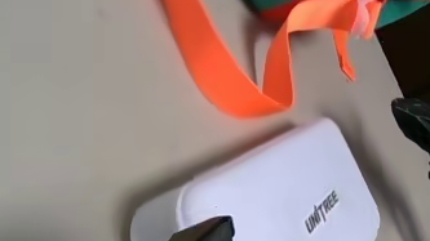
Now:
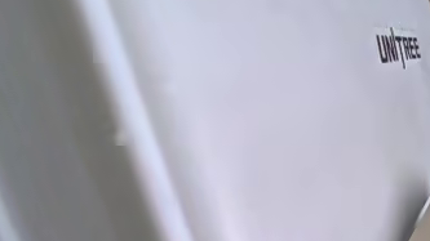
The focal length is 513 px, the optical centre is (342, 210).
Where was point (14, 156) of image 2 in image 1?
out of view
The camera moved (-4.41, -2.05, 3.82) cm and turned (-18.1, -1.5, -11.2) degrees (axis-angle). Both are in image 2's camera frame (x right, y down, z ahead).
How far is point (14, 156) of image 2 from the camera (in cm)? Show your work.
In image 1: out of view, so can't triangulate
Depth by eye ≈ 6.2 cm
